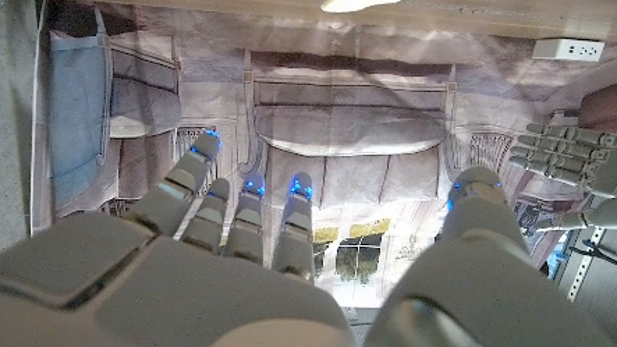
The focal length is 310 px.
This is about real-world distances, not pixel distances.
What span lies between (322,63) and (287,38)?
0.340 feet

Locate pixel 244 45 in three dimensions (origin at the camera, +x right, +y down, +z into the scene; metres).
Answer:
(-0.160, -0.287, 0.749)

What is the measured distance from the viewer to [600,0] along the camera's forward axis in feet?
1.633

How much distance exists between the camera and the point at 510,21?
2.304 ft

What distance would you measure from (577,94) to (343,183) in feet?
2.469

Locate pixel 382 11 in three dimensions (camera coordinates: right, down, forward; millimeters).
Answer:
(142, -298, 652)

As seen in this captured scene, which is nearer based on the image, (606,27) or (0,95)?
(0,95)

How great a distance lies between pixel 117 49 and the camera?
708 mm

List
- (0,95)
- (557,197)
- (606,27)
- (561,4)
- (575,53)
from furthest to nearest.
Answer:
(557,197), (575,53), (606,27), (0,95), (561,4)

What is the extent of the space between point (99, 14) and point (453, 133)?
98.8 cm

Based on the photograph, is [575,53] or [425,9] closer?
[425,9]

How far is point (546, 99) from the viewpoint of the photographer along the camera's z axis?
1.016 meters

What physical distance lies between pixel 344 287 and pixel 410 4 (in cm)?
80.0

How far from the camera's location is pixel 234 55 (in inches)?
29.43

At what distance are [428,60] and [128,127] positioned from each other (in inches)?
32.19

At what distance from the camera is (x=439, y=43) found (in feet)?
2.950

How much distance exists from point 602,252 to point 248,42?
230.8cm

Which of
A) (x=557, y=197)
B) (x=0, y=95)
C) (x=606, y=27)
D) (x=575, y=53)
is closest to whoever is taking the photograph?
(x=0, y=95)

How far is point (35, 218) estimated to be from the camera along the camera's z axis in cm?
68.8

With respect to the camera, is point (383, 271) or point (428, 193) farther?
point (383, 271)

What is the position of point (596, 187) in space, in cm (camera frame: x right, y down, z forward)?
(44.6, 2.2, 54.0)

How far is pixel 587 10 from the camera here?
0.566 metres

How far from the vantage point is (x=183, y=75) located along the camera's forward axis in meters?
0.760
